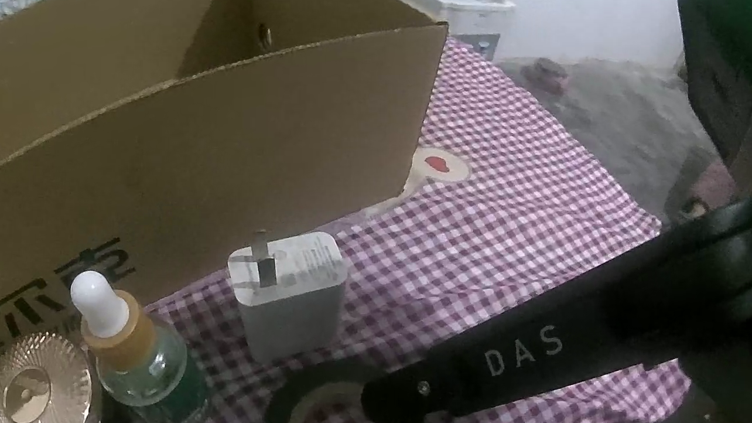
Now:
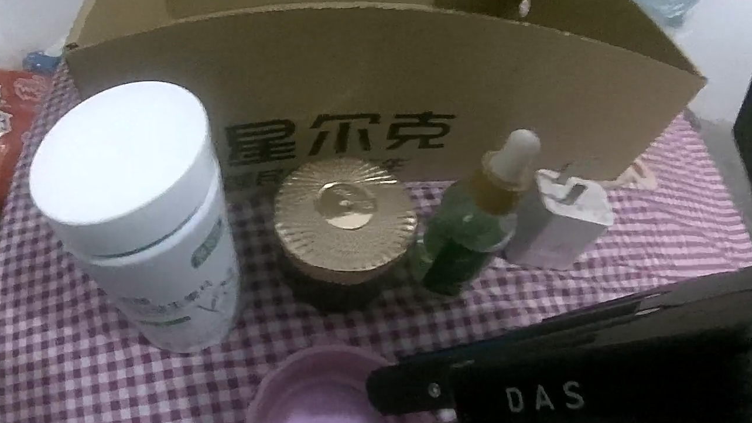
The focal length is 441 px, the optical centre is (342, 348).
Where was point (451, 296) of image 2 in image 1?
out of view
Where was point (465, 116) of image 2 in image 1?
[129, 231]
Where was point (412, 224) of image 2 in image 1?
[86, 391]
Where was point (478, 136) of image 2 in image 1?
[162, 242]
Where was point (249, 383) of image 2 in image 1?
out of view
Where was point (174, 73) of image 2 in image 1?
out of view
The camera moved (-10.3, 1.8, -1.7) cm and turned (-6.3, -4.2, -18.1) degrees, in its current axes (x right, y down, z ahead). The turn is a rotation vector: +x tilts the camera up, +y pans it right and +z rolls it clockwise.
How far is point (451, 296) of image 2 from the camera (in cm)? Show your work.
Match in image 1: out of view, so can't triangulate
Depth ~ 19.2 cm
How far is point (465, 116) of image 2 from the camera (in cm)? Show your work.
Match in image 1: (129, 231)
Lens distortion: too large to triangulate
Depth ~ 16.2 cm
